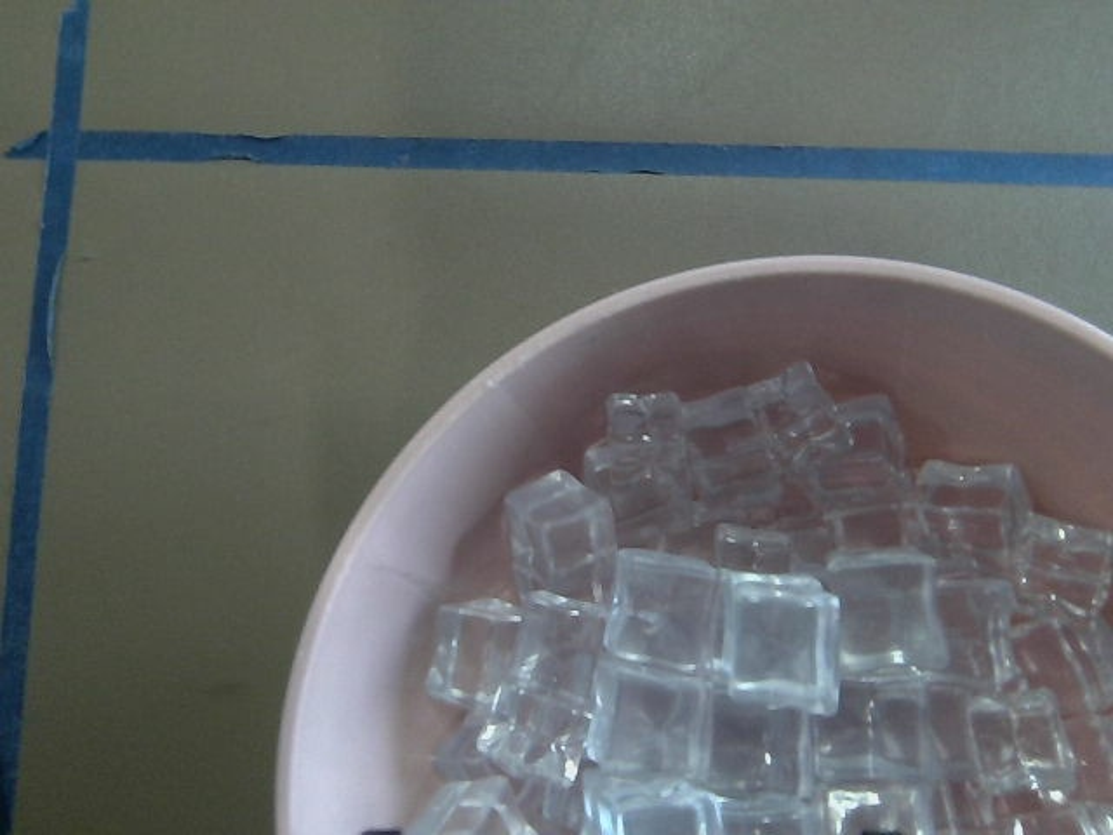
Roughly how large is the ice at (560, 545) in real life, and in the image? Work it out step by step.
Real size ≈ 3.1 cm
Opposite edges: (560, 470), (560, 594)
Size in the image = 594 − 470 = 124 px
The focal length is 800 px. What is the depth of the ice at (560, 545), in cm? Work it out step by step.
Distance = focal length × real size / size in the image = 800 × 3.1 / 124 = 20.0 cm
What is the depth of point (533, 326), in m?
0.25
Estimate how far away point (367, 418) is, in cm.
25.3
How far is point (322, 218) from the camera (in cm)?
25.8
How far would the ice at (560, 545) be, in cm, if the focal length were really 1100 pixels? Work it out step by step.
Distance = focal length × real size / size in the image = 1100 × 3.1 / 124 = 27.5 cm
